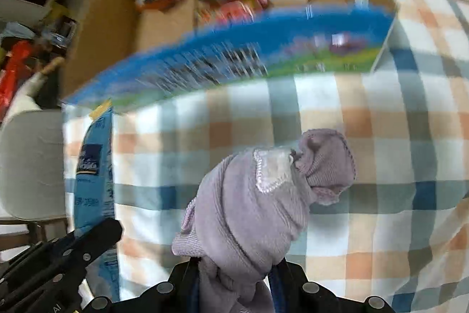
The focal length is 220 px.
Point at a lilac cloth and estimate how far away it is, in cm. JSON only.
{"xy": [247, 213], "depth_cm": 8.9}
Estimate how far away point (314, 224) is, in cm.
20.3
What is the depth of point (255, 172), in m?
0.091
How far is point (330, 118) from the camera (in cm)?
18.9
